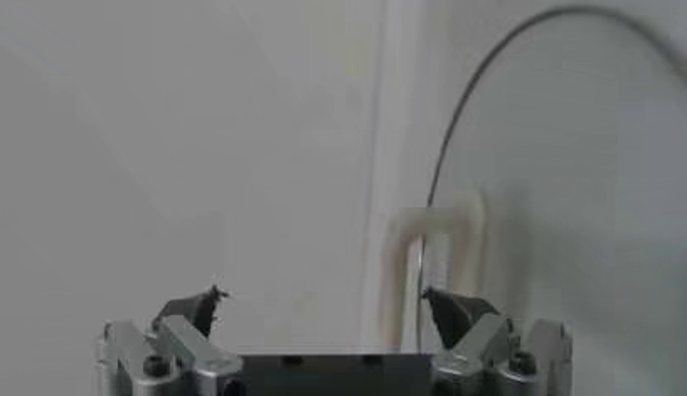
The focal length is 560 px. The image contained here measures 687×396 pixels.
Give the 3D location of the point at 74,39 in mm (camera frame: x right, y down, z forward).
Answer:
(-270, -158, 526)

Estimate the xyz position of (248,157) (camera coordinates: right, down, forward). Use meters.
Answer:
(-0.102, -0.043, 0.580)

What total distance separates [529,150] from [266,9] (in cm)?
37.3

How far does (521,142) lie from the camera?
304mm

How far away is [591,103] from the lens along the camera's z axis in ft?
0.81

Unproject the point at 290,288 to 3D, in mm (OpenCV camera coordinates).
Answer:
(-58, 97, 597)

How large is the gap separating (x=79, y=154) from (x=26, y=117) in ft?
0.21

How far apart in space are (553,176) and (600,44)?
6.2 centimetres

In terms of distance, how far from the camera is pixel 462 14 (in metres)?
0.39

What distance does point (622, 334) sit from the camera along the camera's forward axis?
220 mm

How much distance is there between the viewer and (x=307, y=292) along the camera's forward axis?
603 millimetres

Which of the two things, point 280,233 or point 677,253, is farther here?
point 280,233

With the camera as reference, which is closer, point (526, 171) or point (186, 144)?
point (526, 171)

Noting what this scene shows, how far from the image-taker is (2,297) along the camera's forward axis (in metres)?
0.53

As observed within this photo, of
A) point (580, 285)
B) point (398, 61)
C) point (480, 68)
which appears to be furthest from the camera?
point (398, 61)

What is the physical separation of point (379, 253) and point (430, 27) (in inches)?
9.12

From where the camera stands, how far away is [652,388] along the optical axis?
8.09 inches

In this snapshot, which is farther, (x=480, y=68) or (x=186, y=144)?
(x=186, y=144)

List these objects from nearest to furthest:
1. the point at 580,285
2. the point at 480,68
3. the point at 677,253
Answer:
the point at 677,253 → the point at 580,285 → the point at 480,68

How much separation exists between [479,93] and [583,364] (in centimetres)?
17.8

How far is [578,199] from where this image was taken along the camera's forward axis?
0.25m

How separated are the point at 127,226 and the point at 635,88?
18.80 inches

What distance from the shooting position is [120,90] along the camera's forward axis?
541 millimetres
